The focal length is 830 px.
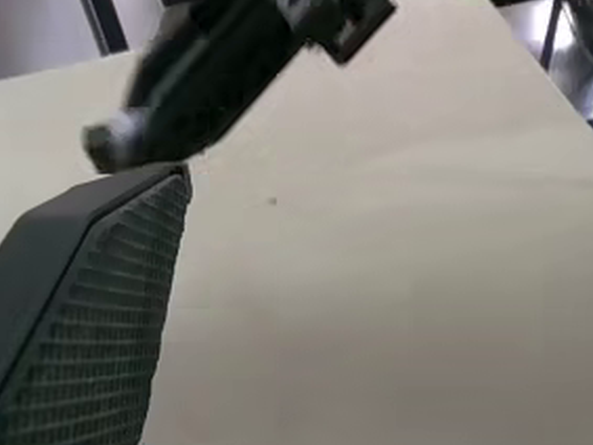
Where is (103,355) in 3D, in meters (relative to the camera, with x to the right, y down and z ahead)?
(-0.017, 0.012, 0.080)

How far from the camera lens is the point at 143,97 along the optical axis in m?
0.282

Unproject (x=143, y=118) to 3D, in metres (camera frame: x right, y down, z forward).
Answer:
(-0.050, -0.035, 0.281)

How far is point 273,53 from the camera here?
0.878ft

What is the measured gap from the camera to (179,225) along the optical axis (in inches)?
4.09

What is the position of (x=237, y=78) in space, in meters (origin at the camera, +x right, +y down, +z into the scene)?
(-0.019, -0.047, 0.271)

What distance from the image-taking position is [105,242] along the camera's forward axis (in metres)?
0.081

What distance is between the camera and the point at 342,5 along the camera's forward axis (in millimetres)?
262

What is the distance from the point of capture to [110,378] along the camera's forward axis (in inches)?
3.18

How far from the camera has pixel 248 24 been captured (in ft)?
0.854

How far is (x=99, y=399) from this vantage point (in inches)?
3.11

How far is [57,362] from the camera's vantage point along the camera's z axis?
0.071m
